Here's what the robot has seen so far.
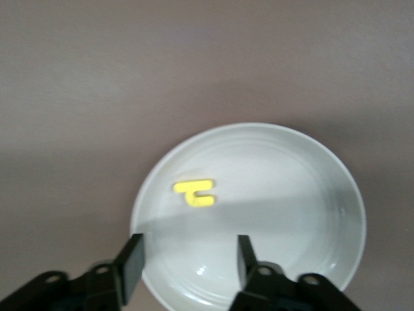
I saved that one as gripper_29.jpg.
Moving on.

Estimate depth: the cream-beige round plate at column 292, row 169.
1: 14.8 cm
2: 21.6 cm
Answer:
2: 21.6 cm
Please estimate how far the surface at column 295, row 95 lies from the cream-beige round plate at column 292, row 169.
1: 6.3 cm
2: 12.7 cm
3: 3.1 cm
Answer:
1: 6.3 cm
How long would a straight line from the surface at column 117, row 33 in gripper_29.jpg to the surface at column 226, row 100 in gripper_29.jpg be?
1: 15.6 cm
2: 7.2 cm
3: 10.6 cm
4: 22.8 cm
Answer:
3: 10.6 cm
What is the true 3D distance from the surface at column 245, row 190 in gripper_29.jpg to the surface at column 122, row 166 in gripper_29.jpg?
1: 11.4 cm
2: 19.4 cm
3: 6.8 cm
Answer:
1: 11.4 cm
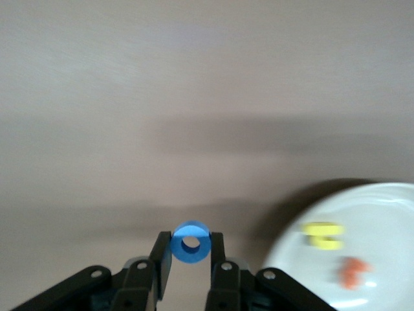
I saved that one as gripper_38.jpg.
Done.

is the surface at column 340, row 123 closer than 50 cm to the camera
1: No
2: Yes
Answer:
2: Yes
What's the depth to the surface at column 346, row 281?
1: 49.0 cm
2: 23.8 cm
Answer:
2: 23.8 cm
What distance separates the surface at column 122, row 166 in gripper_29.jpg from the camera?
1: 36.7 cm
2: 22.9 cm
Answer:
2: 22.9 cm
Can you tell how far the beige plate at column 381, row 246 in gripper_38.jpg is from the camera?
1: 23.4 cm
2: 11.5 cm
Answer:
1: 23.4 cm
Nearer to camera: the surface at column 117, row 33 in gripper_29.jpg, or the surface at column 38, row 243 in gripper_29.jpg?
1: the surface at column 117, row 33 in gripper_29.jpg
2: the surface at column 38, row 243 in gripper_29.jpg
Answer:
1: the surface at column 117, row 33 in gripper_29.jpg
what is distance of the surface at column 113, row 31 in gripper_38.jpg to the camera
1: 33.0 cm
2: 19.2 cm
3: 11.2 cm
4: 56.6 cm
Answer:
2: 19.2 cm
